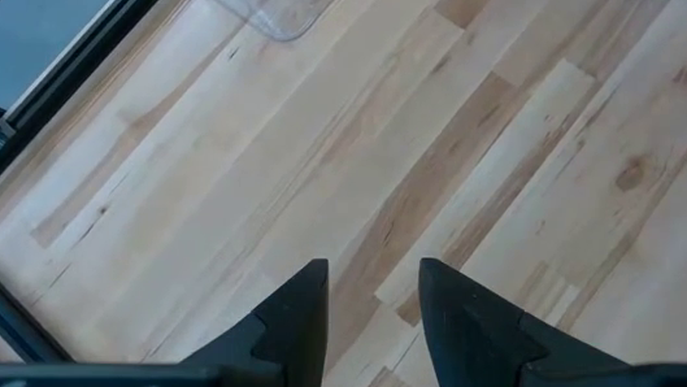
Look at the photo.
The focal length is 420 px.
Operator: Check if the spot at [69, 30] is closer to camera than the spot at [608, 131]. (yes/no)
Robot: no
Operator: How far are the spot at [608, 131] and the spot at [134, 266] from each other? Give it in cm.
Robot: 45.0 cm
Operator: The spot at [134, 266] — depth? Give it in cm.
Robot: 38.8 cm
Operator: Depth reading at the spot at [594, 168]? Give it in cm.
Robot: 37.1 cm
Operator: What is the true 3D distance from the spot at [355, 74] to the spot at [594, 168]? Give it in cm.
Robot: 23.2 cm
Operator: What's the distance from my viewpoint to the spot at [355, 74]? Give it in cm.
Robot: 40.8 cm
